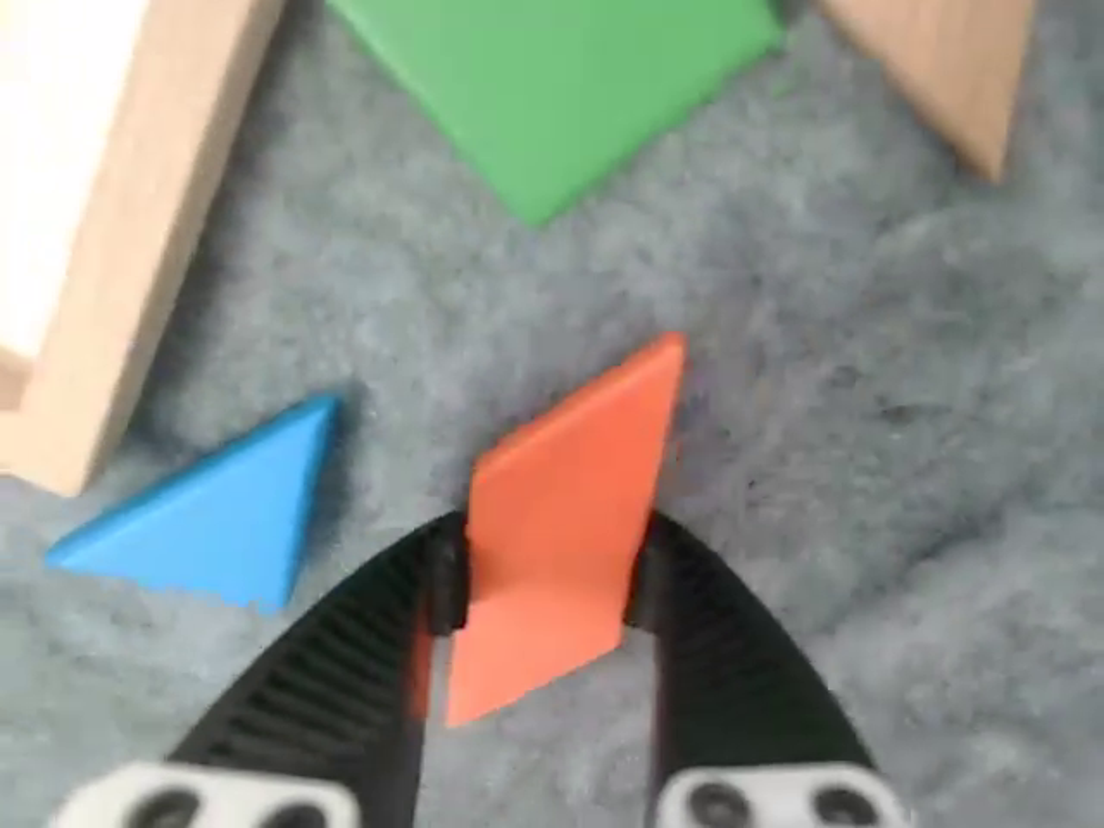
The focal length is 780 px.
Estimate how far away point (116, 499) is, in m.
0.122
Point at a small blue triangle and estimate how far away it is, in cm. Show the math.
Location: (216, 530)
Edge pixels: (186, 470), (266, 611)
Span in the image = √((266 - 186)² + (611 - 470)²) = 162 px
True span ≈ 2.5 cm
Depth = focal length · true span / span in the image = 780 · 2.5 / 162 = 12.0 cm
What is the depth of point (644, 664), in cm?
13.3
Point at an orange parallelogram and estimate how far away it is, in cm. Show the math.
Location: (564, 490)
Edge pixels: (469, 507), (637, 546)
Span in the image = √((637 - 469)² + (546 - 507)²) = 172 px
True span ≈ 2.5 cm
Depth = focal length · true span / span in the image = 780 · 2.5 / 172 = 11.3 cm
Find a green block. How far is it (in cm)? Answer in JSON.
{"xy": [545, 90], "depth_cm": 8.5}
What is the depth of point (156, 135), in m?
0.091
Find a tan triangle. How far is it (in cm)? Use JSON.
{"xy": [953, 52], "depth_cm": 8.6}
